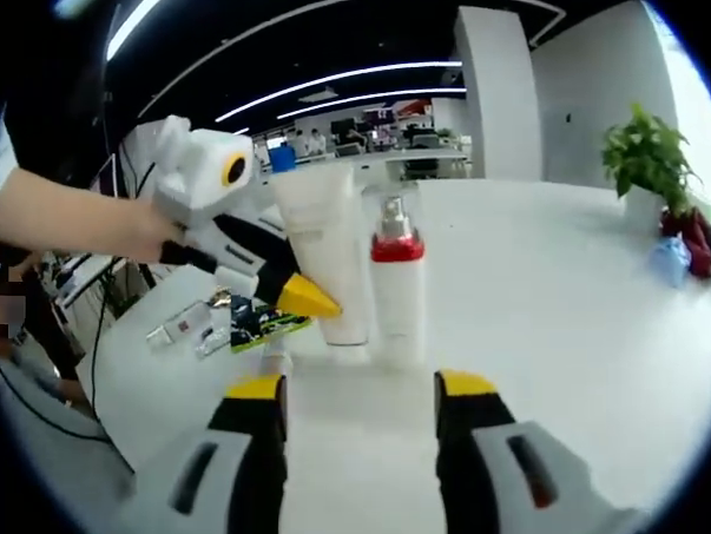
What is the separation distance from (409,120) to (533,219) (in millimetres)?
5246

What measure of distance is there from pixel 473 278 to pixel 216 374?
1.188 feet

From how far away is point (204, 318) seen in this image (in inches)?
13.18

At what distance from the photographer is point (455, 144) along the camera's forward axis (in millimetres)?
4068

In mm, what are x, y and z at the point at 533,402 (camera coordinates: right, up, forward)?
(153, -118, 148)

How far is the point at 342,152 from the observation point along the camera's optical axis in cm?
336.8

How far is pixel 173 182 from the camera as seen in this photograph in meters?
0.135

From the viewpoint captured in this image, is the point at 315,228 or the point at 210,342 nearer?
the point at 315,228

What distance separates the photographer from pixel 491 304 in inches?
10.71

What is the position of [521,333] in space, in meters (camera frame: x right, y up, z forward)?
(0.182, -0.073, 0.220)

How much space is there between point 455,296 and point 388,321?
15.2 centimetres

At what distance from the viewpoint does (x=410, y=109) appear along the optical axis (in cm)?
462.4

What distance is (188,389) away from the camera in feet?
0.714

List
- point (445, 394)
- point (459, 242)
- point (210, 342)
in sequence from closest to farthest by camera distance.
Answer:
point (445, 394), point (210, 342), point (459, 242)

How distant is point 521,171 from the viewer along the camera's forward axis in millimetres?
2070

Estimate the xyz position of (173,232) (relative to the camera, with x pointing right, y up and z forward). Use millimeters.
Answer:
(-144, 27, 156)

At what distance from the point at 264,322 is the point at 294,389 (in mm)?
124

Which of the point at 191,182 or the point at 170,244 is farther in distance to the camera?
the point at 170,244

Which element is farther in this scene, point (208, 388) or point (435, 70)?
point (435, 70)

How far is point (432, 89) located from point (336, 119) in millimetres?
2361

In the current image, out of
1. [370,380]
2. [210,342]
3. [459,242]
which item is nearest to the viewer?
[370,380]

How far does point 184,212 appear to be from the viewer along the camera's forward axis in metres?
0.143

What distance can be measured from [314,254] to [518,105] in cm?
277.9
